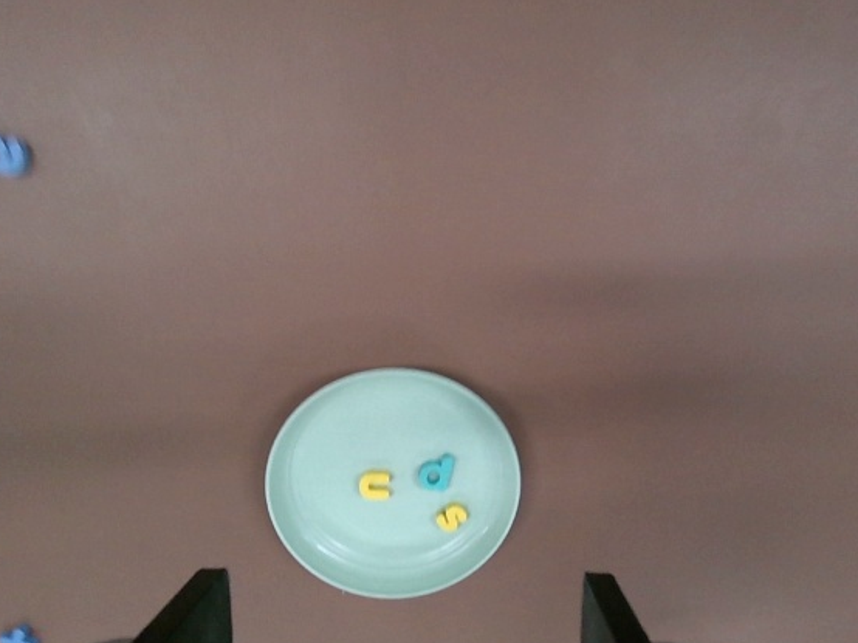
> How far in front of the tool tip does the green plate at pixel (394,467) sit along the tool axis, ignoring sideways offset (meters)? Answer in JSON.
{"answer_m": 0.316}
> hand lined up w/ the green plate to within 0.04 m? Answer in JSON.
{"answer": false}
